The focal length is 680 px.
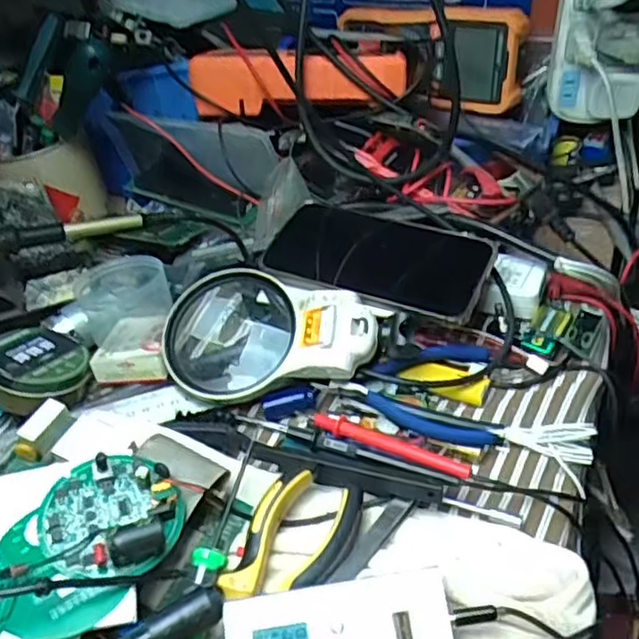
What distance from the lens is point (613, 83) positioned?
0.576 meters

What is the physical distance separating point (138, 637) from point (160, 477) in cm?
8.4

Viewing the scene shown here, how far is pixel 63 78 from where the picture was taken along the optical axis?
1.744 feet

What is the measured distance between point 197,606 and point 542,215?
1.230 feet

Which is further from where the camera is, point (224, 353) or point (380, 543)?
point (224, 353)

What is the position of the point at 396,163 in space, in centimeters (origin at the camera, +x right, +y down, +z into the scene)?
(6.5, -13.2, 57.1)

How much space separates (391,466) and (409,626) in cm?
10.1

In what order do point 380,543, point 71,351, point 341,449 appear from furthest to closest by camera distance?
point 71,351 > point 341,449 > point 380,543

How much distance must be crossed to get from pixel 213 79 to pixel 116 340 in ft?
0.738

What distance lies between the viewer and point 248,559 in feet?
1.179

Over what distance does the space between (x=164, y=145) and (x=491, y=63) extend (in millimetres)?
292

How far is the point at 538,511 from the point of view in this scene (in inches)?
15.33

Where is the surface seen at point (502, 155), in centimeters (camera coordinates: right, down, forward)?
(15.6, -14.0, 57.7)

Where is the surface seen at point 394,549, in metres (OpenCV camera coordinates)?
(0.041, 0.126, 0.373)

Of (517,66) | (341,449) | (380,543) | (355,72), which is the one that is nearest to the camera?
(380,543)

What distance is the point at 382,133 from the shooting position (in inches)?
22.44

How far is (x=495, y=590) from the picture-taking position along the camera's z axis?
0.342 meters

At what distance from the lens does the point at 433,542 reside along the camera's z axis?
0.376 metres

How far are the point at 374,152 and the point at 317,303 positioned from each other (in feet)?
0.555

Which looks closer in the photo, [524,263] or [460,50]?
[524,263]

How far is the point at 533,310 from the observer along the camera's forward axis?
0.503m

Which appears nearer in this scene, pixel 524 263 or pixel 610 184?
pixel 524 263

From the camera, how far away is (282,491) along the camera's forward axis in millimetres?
382
